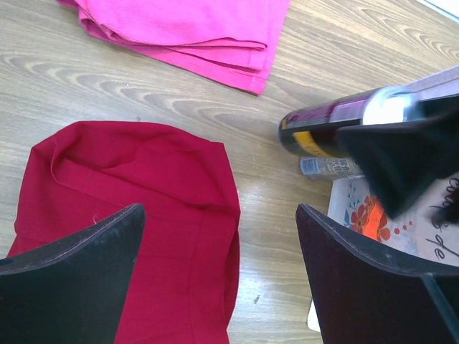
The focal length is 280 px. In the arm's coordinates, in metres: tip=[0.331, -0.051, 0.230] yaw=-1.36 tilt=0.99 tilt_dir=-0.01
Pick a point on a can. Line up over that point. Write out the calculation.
Can: pixel (326, 129)
Where the gripper would land: (175, 204)
Offset right in the image ≈ 0.118 m
Offset up in the image ≈ 0.069 m
Image right, in the arm's axes = (cos(yaw), sin(yaw)) = (cos(-1.36), sin(-1.36)) = (0.209, -0.978)
Image up, in the arm's axes = (-sin(yaw), cos(yaw)) = (0.978, 0.209)
Move = offset right * image right + offset up * image up = 0.118 * (0.209, -0.978) + 0.069 * (0.978, 0.209) = (0.092, -0.101) m
New position = tip + move = (0.331, -0.051) + (0.092, -0.101) = (0.423, -0.152) m
Length of the move = sqrt(0.092^2 + (-0.101)^2) = 0.137 m
Already lined up (within 0.02 m)? 0.137 >= 0.02, so no
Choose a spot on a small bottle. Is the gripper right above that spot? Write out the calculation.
Small bottle: pixel (326, 167)
Where the gripper would land: (175, 204)
Offset right in the image ≈ 0.179 m
Offset up in the image ≈ 0.044 m
Image right, in the arm's axes = (cos(yaw), sin(yaw)) = (cos(-1.36), sin(-1.36)) = (0.209, -0.978)
Image up, in the arm's axes = (-sin(yaw), cos(yaw)) = (0.978, 0.209)
Move = offset right * image right + offset up * image up = 0.179 * (0.209, -0.978) + 0.044 * (0.978, 0.209) = (0.080, -0.166) m
New position = tip + move = (0.331, -0.051) + (0.080, -0.166) = (0.411, -0.217) m
Length of the move = sqrt(0.080^2 + (-0.166)^2) = 0.184 m
Lined up (within 0.02 m)? 0.184 >= 0.02, so no
